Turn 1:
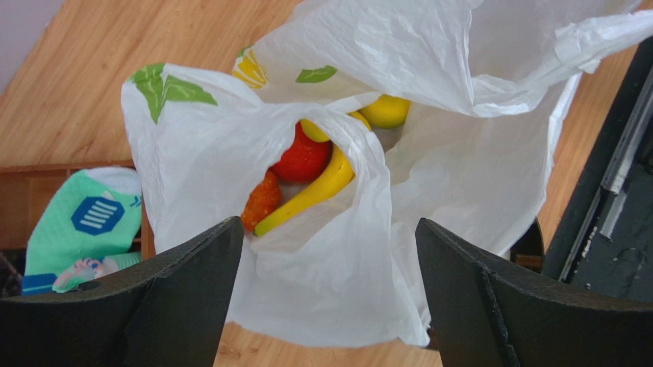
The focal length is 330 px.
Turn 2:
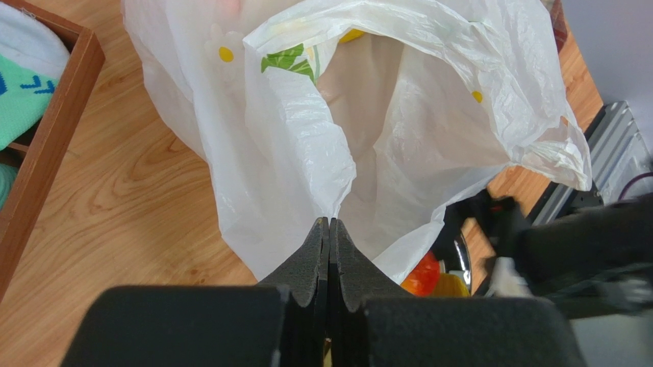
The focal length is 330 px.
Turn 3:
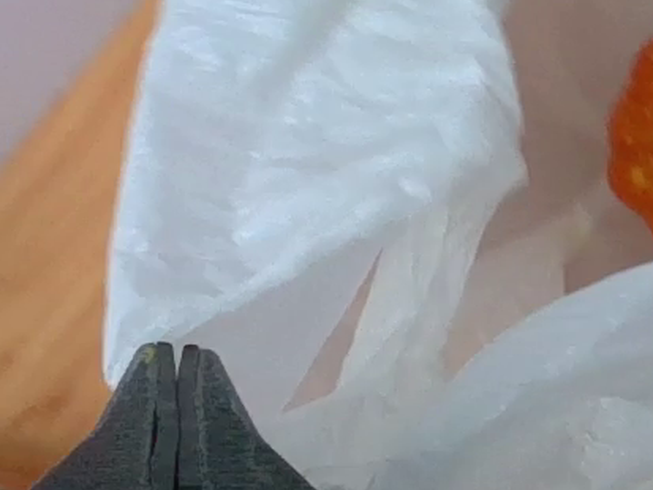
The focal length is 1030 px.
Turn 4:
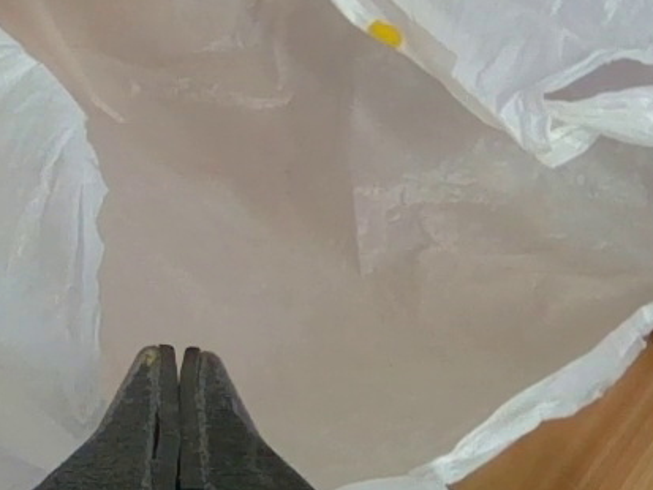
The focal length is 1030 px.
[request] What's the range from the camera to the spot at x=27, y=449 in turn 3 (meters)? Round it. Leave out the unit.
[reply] 0.47
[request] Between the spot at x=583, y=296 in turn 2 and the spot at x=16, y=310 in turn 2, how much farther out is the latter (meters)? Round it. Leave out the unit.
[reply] 0.06
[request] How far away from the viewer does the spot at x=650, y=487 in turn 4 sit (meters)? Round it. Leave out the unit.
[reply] 0.49
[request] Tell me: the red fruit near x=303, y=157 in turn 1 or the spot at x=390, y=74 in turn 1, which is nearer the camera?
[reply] spot at x=390, y=74 in turn 1
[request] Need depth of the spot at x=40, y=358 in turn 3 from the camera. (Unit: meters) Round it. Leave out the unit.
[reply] 0.48
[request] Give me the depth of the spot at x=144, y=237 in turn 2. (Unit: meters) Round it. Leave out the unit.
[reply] 0.28
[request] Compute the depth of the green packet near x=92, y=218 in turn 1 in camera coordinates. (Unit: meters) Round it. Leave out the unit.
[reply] 0.36
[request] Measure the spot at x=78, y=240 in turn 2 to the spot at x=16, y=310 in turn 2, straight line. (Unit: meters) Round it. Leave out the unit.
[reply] 0.06
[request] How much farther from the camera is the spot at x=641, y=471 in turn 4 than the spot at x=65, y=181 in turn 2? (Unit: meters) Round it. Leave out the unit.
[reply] 0.23
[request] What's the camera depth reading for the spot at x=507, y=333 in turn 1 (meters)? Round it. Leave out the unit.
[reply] 0.07
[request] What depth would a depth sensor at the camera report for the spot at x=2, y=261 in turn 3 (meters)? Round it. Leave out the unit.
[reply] 0.52
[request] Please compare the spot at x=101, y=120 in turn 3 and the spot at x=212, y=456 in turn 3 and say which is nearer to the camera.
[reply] spot at x=212, y=456 in turn 3
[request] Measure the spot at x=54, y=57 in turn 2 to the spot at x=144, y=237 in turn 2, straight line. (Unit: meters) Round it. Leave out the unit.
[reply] 0.15
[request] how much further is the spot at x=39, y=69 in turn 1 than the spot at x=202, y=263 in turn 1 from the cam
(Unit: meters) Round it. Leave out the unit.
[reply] 0.33
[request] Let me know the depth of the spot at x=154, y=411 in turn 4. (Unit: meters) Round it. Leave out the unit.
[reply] 0.12
